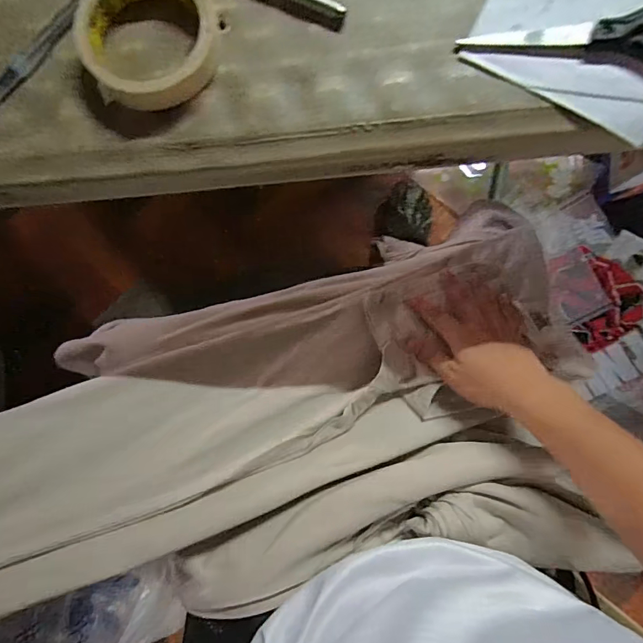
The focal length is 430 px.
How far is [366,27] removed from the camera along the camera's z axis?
1.030ft

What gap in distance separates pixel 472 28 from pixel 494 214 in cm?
37.8

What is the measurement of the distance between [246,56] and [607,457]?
40.9cm

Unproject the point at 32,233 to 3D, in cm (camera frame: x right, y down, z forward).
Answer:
(-80.1, -23.9, 112.5)

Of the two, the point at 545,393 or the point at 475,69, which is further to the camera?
the point at 545,393

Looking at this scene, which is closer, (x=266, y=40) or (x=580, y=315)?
(x=266, y=40)

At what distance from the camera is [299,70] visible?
1.006 feet

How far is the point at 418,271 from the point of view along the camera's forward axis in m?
0.52

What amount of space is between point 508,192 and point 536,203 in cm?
7.8

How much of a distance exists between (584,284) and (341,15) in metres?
1.00

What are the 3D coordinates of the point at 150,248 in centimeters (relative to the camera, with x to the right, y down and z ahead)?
(-40.0, -16.7, 96.8)

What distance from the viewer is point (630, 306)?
107.4cm

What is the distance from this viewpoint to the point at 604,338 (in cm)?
108.0

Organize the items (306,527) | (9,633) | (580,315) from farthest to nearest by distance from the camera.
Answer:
(580,315) > (9,633) > (306,527)

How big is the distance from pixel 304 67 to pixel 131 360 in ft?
0.98

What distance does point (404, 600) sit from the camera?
1.014ft

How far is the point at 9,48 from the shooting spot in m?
0.31

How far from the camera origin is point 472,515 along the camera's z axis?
0.40m

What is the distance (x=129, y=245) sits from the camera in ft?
3.22

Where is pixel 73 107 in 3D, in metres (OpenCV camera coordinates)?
(-0.177, -0.150, 0.298)

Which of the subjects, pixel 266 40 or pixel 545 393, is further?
pixel 545 393

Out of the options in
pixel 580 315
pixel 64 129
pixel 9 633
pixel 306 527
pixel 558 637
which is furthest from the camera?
pixel 580 315

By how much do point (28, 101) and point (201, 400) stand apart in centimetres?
28.0
